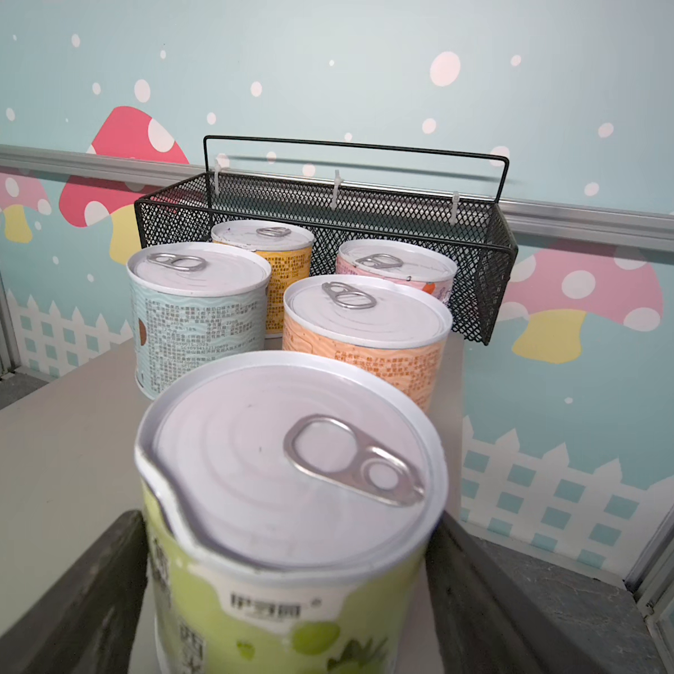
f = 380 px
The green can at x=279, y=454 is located 0.022 meters from the end effector's fingertips.
